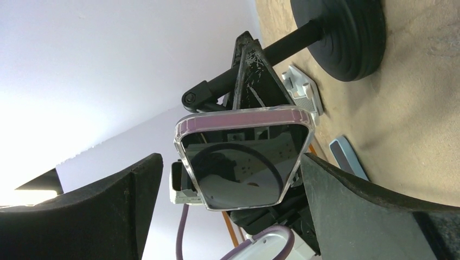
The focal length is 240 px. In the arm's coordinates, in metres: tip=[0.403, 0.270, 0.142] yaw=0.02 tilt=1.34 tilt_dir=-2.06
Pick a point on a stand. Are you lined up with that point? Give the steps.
Stand: pixel (347, 38)
Going straight down, the gripper lands at: (231, 157)
Offset right in the image ≈ -0.029 m, after correcting for the viewing angle (in raw pixels, the point is right of the landing spot)
Offset up in the image ≈ -0.050 m, after correcting for the viewing angle (in raw pixels, the point is above the landing spot)
Image right, in the arm's axes = (cos(yaw), sin(yaw)) = (cos(0.02), sin(0.02)) = (1.000, 0.020)
Image up, in the arm's axes = (-sin(yaw), cos(yaw)) = (-0.020, 1.000)
Move = offset right × image right + offset up × image up = -0.029 × (1.000, 0.020) + (-0.050) × (-0.020, 1.000) = (-0.028, -0.051) m
Target = tip + move = (0.403, 0.270) + (-0.028, -0.051) = (0.375, 0.219) m
Length of the move = √((-0.028)² + (-0.051)²) = 0.058 m
Lined up (within 0.02 m)? 0.058 ≥ 0.02, so no
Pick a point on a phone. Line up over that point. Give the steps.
Phone: pixel (244, 162)
Going straight down, the gripper lands at: (231, 157)
Offset right in the image ≈ 0.004 m
Offset up in the image ≈ 0.005 m, after correcting for the viewing angle (in raw pixels, the point is below the landing spot)
Image right, in the arm's axes = (cos(yaw), sin(yaw)) = (cos(0.02), sin(0.02)) = (1.000, 0.020)
Image up, in the arm's axes = (-sin(yaw), cos(yaw)) = (-0.020, 1.000)
Move = offset right × image right + offset up × image up = 0.004 × (1.000, 0.020) + 0.005 × (-0.020, 1.000) = (0.004, 0.005) m
Target = tip + move = (0.403, 0.270) + (0.004, 0.005) = (0.407, 0.275) m
Length of the move = √(0.004² + 0.005²) = 0.006 m
Lined up before moving (within 0.02 m)? 0.006 < 0.02, so yes
